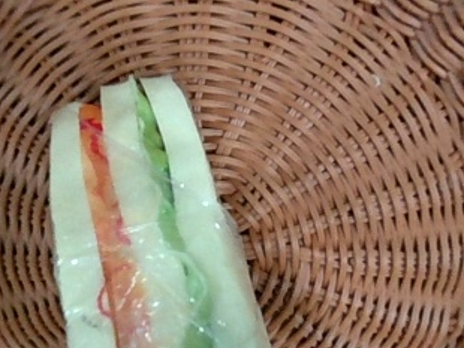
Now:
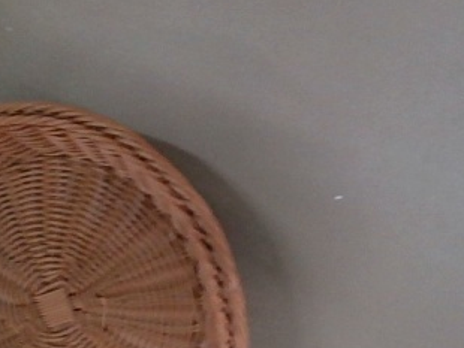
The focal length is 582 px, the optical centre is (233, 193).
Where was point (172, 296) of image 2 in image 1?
[433, 266]
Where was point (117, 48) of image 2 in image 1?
out of view
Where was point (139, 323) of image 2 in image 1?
[357, 303]
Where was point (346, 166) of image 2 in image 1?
out of view
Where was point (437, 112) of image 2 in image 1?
out of view
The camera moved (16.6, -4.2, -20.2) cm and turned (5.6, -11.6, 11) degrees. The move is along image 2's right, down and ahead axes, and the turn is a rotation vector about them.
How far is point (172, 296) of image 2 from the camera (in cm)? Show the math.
Match in image 1: (433, 266)
Lens distortion: small
With the camera's turn undone = (433, 266) rotated by (-5.6, 11.6, -11) degrees = (598, 278)
Shift in x = 598 − 172 = 426 px
Pixels from centre = 598 − 233 = 365 px
Depth = (focal length × move right − pixels from centre × move ahead) ÷ shift = (582 × 16.6 − 365 × (-20.2)) ÷ 426 = (9661.2 − (-7373)) ÷ 426 = 17034.2 ÷ 426 = 40.0 cm
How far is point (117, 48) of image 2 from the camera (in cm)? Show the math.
Match in image 1: out of view, so can't triangulate
Depth by eye ≈ 40.8 cm
